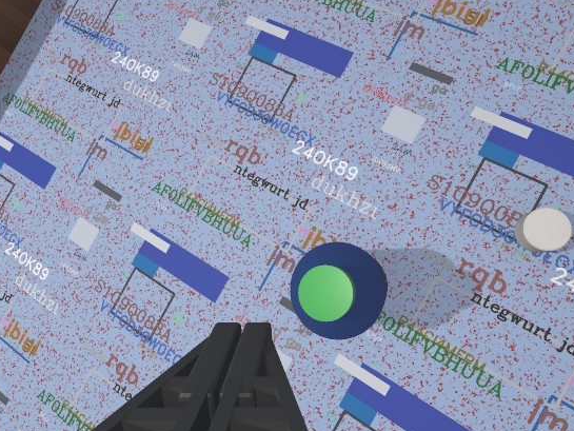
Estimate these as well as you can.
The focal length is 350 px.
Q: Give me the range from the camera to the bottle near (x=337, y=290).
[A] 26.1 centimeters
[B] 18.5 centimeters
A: [B]
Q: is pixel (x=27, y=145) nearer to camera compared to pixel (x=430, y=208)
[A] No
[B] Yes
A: [A]
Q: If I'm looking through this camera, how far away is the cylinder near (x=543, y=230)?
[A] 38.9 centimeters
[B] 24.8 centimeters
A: [B]
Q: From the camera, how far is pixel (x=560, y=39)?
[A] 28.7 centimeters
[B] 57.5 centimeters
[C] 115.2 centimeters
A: [A]
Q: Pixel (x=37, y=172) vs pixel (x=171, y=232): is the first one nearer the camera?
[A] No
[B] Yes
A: [A]
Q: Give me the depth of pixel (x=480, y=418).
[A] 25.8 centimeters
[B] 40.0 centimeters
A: [A]
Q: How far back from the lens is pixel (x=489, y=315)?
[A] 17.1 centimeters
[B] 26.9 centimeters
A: [B]
